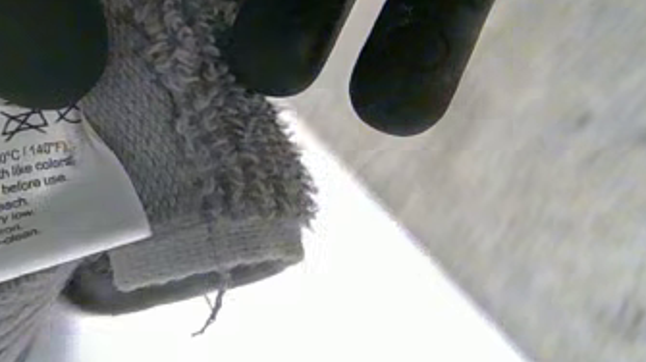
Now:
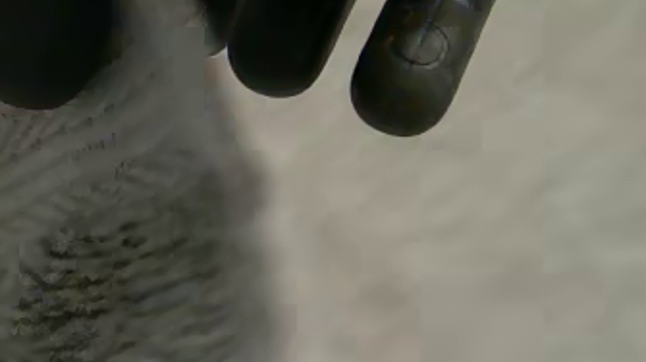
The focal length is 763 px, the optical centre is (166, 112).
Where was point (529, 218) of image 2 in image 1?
out of view
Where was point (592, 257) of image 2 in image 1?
out of view
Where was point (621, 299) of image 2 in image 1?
out of view
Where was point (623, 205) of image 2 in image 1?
out of view
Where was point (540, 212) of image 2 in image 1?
out of view
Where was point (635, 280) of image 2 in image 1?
out of view
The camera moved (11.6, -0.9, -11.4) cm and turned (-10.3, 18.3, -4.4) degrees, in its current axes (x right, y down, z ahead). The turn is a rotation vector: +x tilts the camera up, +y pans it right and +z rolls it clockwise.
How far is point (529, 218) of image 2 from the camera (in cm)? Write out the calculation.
Same point in image 1: out of view, so can't triangulate
Estimated depth ~ 58.8 cm
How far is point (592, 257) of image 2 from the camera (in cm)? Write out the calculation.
Same point in image 1: out of view, so can't triangulate
Estimated depth ~ 57.3 cm
